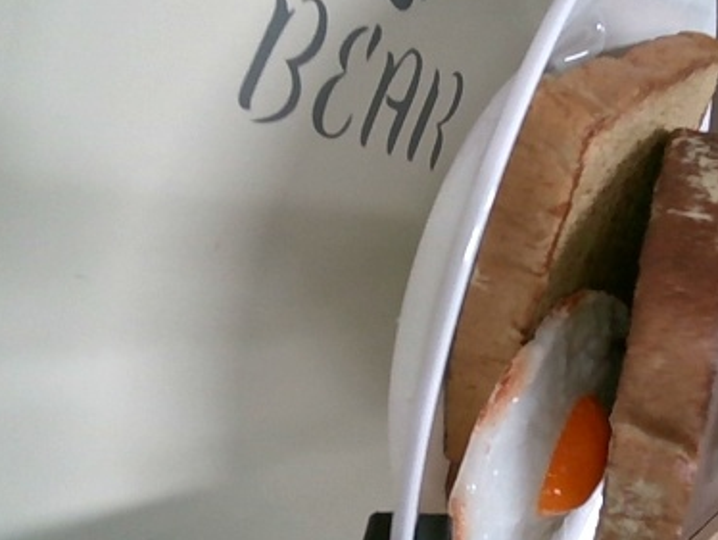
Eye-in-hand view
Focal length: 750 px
What's the camera's distance to the fried egg at (542, 452)? A rough figure will do. Reply in plain English. The camera is 175mm from the fried egg at (542, 452).
How far from the camera would you say point (160, 156) is? A rough figure will do. Reply in plain English. It's 145mm away.
dist point (108, 321) to point (509, 481)? A rough figure will do. Reply in plain English. Roughly 92mm.
Estimate the distance between the camera and point (509, 481). A rough figure will do. Reply in plain English. I'd estimate 167mm.
Give me the difference in range between point (392, 145) and point (31, 435), the first being farther. A rough figure will do. Reply in plain English. It's 61mm deeper.
What's the spatial distance between the fried egg at (542, 452) and point (160, 156)? A rough figure will do. Reply in plain English. Around 108mm.
90mm: is point (50, 154) farther than that from the camera? Reply YES or NO. YES
